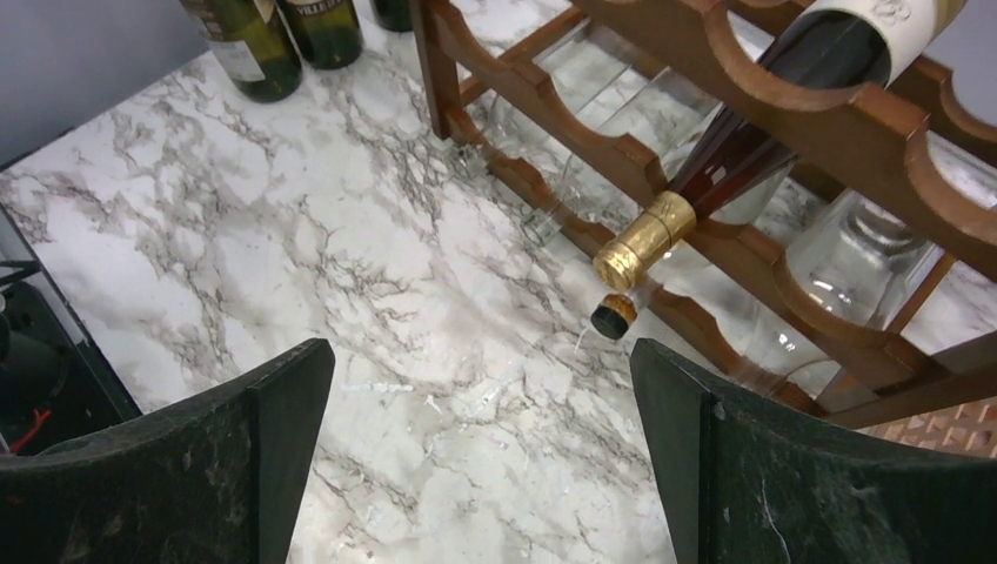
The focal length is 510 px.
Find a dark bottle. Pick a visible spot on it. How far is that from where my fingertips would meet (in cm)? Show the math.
Where the fingertips would meet: pixel (483, 350), depth ~ 14.9 cm
Dark bottle: pixel (323, 22), depth ~ 51.3 cm
Forward = object depth - fingertip depth = 51.3 - 14.9 = 36.4 cm
Right of the fingertips ~ -17.4 cm
Down from the fingertips ~ -28.5 cm
Distance = sqrt(forward**2 + right**2 + down**2) = sqrt(36.4**2 + (-17.4)**2 + (-28.5)**2) = 49.4 cm
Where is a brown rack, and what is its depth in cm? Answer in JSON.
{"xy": [852, 129], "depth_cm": 20.4}
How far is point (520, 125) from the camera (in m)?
0.520
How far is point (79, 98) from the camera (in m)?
0.556
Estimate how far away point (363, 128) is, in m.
0.529
